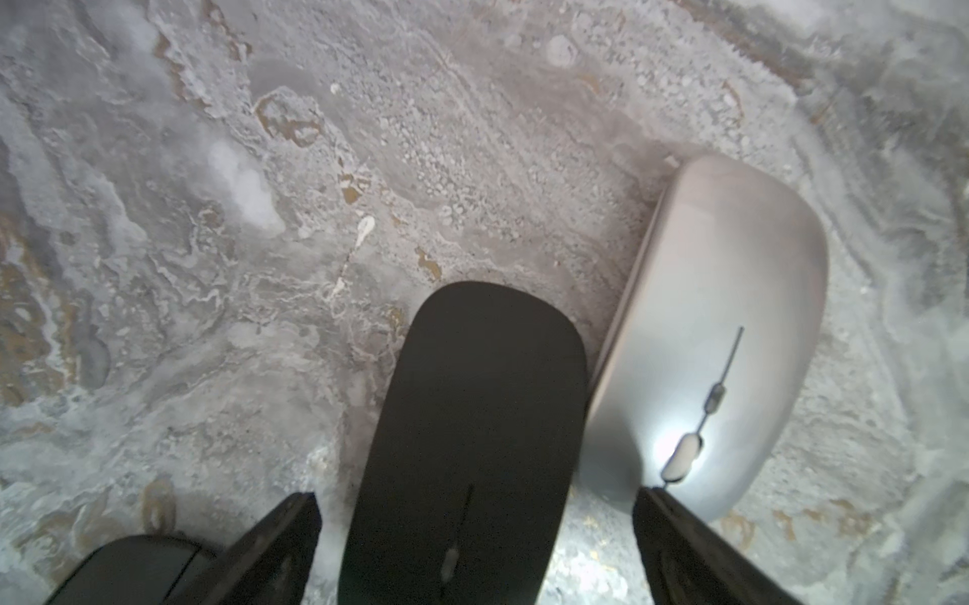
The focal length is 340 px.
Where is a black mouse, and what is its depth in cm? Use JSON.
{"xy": [466, 482], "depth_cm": 8.8}
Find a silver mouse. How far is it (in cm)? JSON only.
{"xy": [711, 339], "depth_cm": 9.4}
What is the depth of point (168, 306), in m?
0.104
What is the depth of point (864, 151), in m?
0.116
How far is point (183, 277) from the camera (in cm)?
10.4
